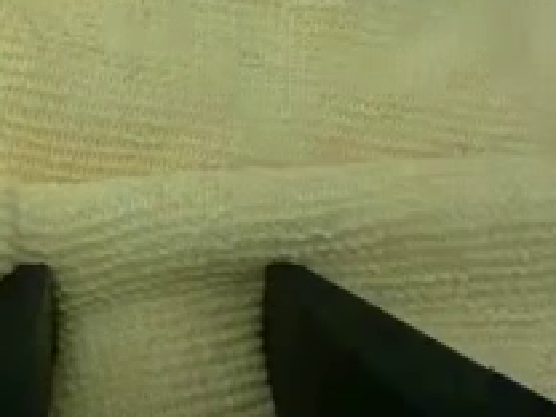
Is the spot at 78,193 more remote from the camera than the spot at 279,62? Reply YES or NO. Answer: NO
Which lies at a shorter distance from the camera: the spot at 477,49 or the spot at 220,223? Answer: spot at 220,223
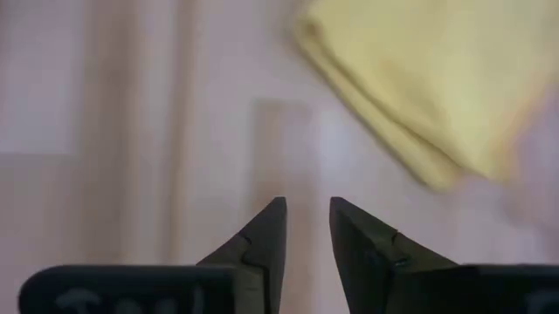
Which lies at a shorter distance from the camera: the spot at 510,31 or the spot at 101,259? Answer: spot at 101,259
